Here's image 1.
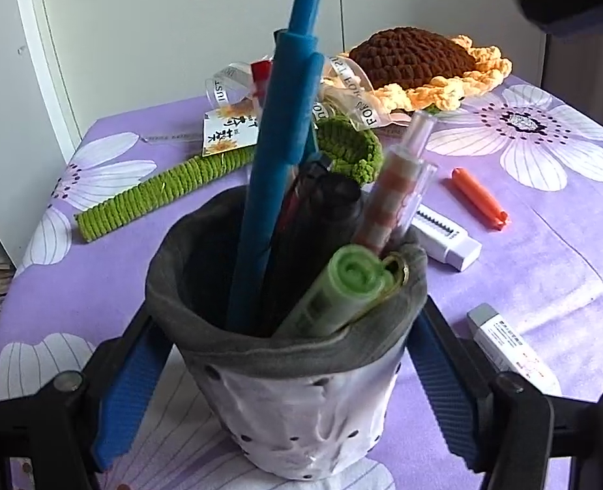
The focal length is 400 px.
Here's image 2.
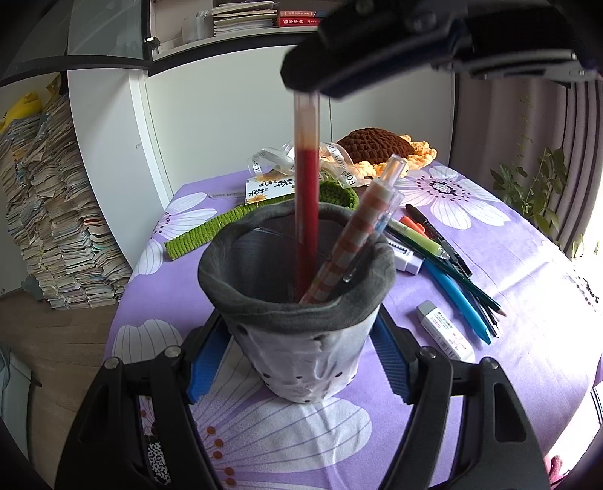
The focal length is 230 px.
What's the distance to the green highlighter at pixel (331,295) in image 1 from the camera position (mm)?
About 66 millimetres
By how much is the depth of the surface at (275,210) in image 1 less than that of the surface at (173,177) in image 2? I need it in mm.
510 millimetres
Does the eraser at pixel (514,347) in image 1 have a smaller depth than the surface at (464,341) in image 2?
No
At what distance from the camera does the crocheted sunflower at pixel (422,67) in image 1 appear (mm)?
About 311 millimetres
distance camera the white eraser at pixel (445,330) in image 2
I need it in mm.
About 134 millimetres
